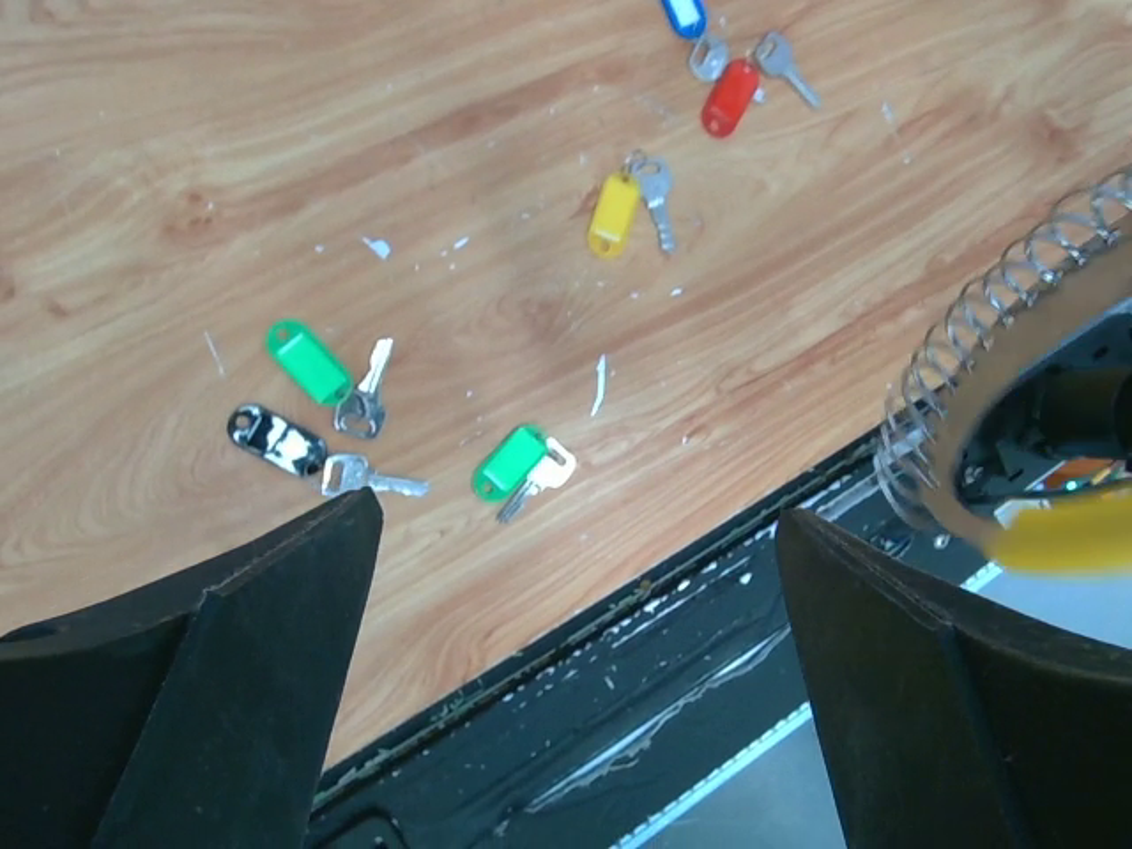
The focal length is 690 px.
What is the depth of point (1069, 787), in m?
0.062
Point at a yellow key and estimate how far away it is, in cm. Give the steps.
Position in the image: (612, 213)
Opposite edges: (599, 257), (626, 175)
Apparent span = sqrt((626 - 599)^2 + (257 - 175)^2) = 86 px
Real span: about 4.8 cm
Distance from the camera = focal length * real span / apparent span = 690 * 4.8 / 86 = 38.5 cm
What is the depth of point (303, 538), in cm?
11.4
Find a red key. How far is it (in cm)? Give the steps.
Position in the image: (727, 98)
Opposite edges: (709, 133), (750, 65)
Apparent span = sqrt((750 - 709)^2 + (133 - 65)^2) = 79 px
Real span: about 4.6 cm
Distance from the camera = focal length * real span / apparent span = 690 * 4.6 / 79 = 40.2 cm
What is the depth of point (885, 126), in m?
0.439
